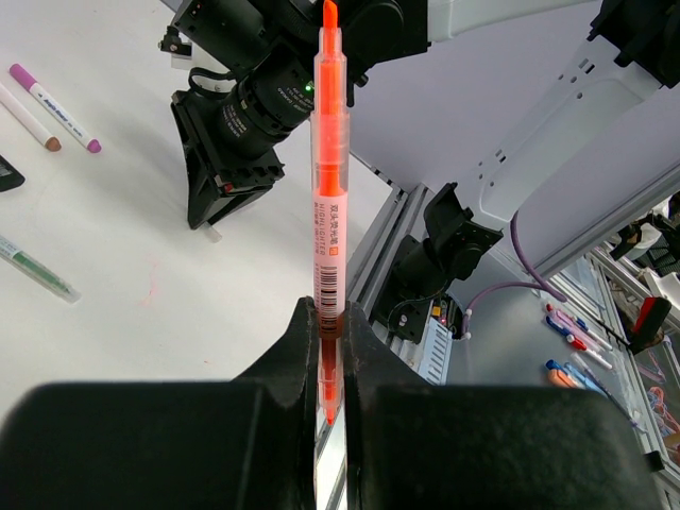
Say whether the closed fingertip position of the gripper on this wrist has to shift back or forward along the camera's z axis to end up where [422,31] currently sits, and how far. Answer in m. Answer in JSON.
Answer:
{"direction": "forward", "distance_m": 0.136}

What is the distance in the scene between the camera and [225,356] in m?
0.354

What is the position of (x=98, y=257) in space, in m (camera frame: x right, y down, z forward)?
(-0.204, -0.001, 0.345)

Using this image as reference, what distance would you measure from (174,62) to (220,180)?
128 mm

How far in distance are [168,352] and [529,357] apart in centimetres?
52.8

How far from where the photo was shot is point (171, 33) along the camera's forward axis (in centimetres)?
36.5

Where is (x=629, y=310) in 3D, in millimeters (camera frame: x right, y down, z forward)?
(753, 135, 1072)

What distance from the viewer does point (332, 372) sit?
0.133 metres

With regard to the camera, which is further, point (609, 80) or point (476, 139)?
point (476, 139)

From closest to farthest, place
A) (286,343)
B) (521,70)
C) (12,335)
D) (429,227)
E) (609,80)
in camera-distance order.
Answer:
(286,343)
(12,335)
(609,80)
(429,227)
(521,70)

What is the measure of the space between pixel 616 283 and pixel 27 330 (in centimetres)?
133.8

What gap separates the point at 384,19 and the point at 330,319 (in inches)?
8.93

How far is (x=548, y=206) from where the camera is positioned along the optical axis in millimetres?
759

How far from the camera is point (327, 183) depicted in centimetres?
11.0

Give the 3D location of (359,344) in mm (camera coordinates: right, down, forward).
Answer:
(4, 21, 99)

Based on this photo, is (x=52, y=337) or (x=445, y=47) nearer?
(x=52, y=337)

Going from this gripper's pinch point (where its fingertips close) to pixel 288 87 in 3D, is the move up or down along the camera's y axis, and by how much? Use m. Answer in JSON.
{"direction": "up", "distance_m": 0.148}

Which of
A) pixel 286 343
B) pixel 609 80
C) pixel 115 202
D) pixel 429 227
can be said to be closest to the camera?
pixel 286 343

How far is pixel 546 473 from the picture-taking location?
0.030 m

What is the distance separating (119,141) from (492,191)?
1.313 ft

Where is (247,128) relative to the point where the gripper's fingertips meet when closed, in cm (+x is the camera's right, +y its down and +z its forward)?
(-7.6, -12.7, 19.2)

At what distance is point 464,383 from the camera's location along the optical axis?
0.510 meters

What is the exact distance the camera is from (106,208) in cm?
37.9

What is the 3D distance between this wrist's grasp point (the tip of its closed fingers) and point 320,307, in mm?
24

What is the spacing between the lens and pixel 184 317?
1.165ft

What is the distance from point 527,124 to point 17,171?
0.461 metres

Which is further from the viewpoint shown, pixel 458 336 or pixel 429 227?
pixel 458 336
